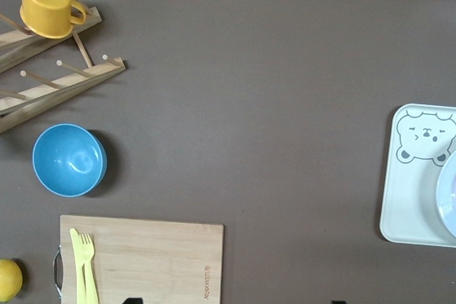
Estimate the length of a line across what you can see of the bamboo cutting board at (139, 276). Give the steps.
Real size ≈ 32.5 cm
Endpoints: (63, 272), (221, 282)
Apparent size = sqrt((221 - 63)^2 + (282 - 272)^2) = 158 px
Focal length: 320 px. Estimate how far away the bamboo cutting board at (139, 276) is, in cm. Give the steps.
Depth = focal length * real size / apparent size = 320 * 32.5 / 158 = 65.8 cm
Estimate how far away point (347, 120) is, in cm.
60.5
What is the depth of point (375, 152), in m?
0.61
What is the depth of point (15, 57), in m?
0.58
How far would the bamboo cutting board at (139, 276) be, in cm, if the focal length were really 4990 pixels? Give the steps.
Depth = focal length * real size / apparent size = 4990 * 32.5 / 158 = 1026.4 cm
